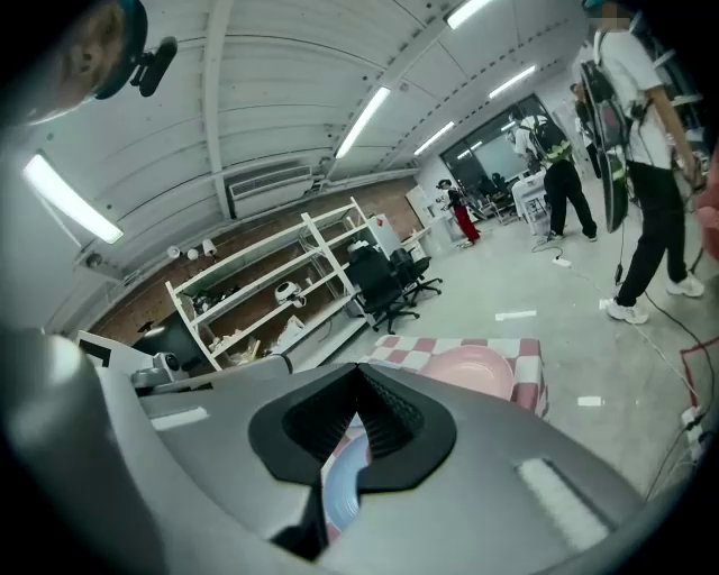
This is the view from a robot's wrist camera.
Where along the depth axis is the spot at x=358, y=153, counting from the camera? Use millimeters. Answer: 3047 millimeters.
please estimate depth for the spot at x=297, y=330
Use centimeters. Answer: 204.1 centimeters.
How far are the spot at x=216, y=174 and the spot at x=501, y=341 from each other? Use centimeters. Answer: 253.1 centimeters.
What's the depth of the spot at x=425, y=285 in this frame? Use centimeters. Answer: 244.5 centimeters.
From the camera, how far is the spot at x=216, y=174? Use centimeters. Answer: 132.0 centimeters.
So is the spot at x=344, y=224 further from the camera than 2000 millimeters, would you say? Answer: Yep.
